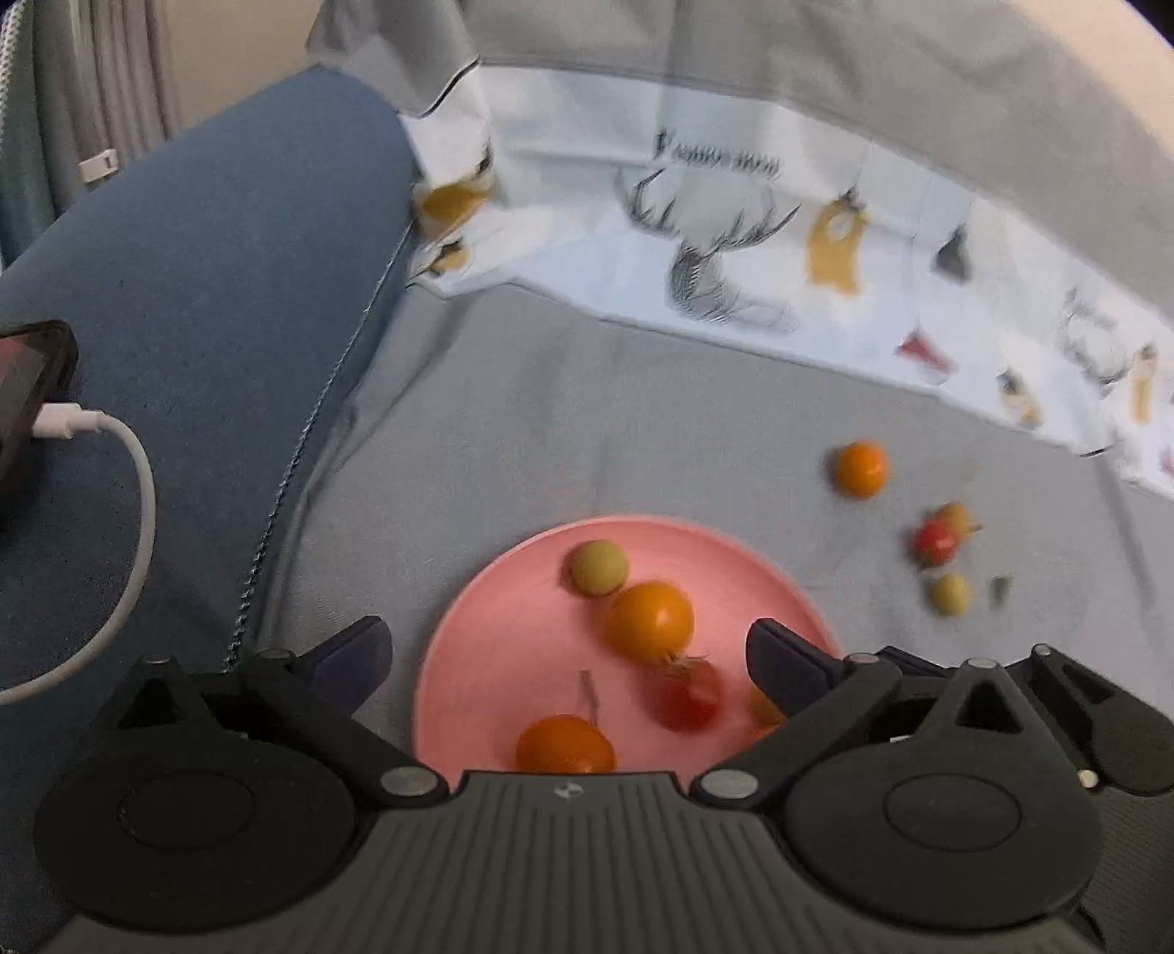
If the green fruit at (x=596, y=561) were slid straight toward the yellowish fruit at (x=947, y=591), would it move left or right across the image? Answer: right
Suppose the green fruit at (x=596, y=561) and the yellowish fruit at (x=947, y=591) trade spots. Would the green fruit at (x=596, y=561) then be the one farther right in the image? Answer: yes
